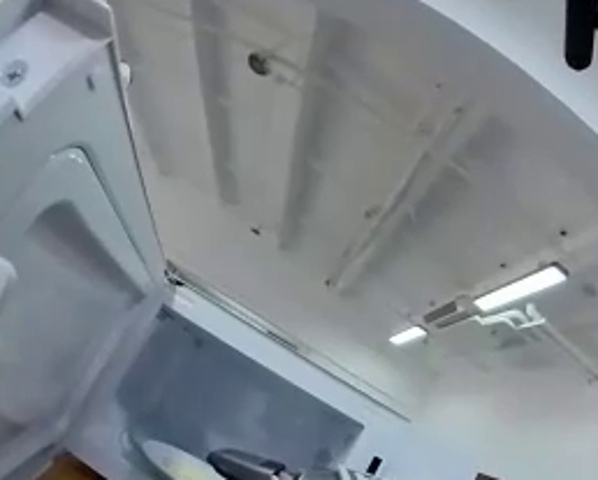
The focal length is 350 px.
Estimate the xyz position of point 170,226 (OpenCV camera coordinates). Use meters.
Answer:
(-2.383, -0.318, 6.568)

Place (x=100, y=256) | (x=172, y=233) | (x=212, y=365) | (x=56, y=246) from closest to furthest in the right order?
(x=56, y=246), (x=100, y=256), (x=212, y=365), (x=172, y=233)

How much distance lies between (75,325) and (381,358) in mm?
6297

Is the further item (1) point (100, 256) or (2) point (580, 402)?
(2) point (580, 402)

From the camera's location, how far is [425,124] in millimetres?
3053

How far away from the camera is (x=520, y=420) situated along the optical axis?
339.1 centimetres

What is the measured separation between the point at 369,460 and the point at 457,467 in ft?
0.34

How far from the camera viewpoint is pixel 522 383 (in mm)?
3787

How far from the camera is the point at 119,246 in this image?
21.1 cm

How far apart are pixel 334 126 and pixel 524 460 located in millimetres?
4276

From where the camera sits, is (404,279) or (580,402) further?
(404,279)

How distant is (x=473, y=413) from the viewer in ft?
14.12

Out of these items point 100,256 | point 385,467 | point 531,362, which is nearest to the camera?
point 100,256

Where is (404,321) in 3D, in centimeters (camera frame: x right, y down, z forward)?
(180.9, 134.4, 571.3)

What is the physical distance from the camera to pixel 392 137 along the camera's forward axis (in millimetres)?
3416

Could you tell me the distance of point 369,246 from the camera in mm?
4658

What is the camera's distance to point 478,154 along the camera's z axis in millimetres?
2819

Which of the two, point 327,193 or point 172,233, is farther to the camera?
point 172,233

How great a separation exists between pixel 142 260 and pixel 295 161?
4.34 m

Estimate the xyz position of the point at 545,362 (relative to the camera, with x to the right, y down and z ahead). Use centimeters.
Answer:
(313.8, 139.9, 360.5)

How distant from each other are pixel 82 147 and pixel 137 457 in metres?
0.38

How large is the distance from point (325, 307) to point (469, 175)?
3907 mm

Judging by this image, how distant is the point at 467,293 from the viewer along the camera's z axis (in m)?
4.15
